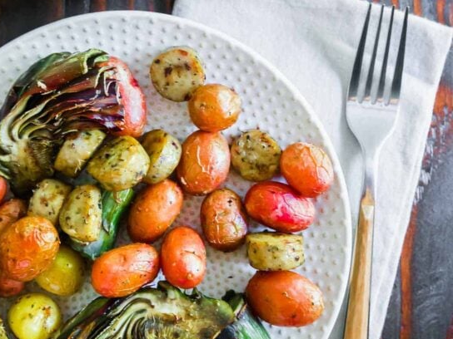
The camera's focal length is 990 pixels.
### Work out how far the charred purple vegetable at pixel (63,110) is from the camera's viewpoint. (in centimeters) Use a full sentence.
Seen from the camera, the charred purple vegetable at pixel (63,110) lies at a depth of 44 cm.

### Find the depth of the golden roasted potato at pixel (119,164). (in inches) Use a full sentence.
The distance from the camera to the golden roasted potato at pixel (119,164) is 17 in.

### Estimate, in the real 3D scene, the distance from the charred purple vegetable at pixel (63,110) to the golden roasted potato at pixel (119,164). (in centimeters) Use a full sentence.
The vector from the charred purple vegetable at pixel (63,110) to the golden roasted potato at pixel (119,164) has a length of 4 cm.

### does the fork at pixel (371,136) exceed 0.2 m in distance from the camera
yes

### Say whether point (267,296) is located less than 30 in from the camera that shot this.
yes

